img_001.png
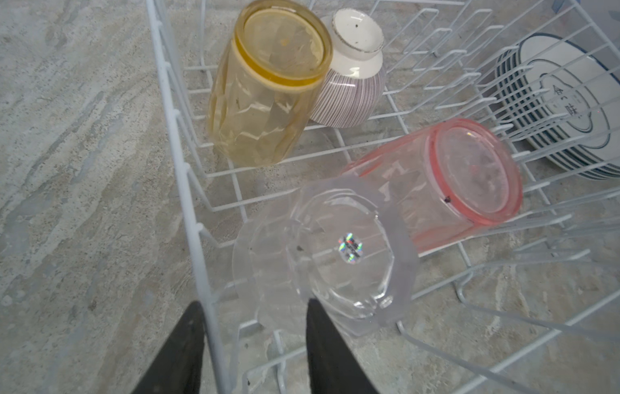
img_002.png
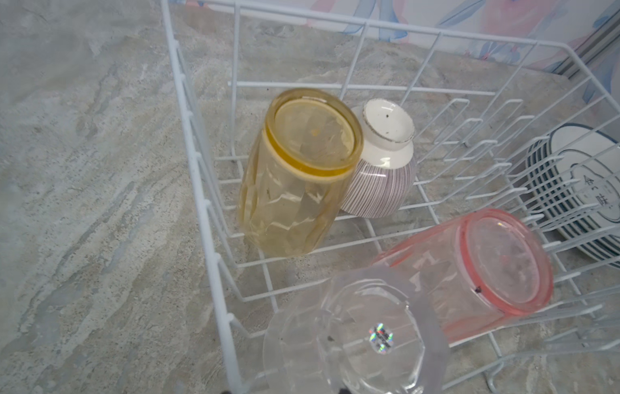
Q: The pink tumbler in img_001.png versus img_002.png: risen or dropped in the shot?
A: risen
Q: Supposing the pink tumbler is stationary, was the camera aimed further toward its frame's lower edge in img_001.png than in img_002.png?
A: yes
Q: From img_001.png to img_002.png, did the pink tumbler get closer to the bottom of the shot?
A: yes
